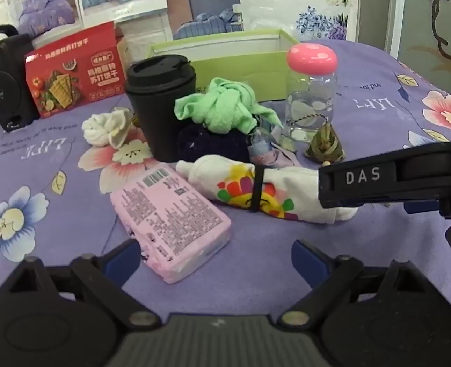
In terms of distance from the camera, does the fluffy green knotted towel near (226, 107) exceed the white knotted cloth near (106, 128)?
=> No.
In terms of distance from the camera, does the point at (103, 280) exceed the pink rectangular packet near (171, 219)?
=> No.
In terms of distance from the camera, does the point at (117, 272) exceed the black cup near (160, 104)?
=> No.
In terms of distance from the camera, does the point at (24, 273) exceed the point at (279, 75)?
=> No.
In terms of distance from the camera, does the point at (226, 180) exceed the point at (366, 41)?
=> No.
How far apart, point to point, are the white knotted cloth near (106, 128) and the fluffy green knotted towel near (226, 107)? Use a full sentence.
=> Measured point to point, the white knotted cloth near (106, 128) and the fluffy green knotted towel near (226, 107) are 7.8 inches apart.
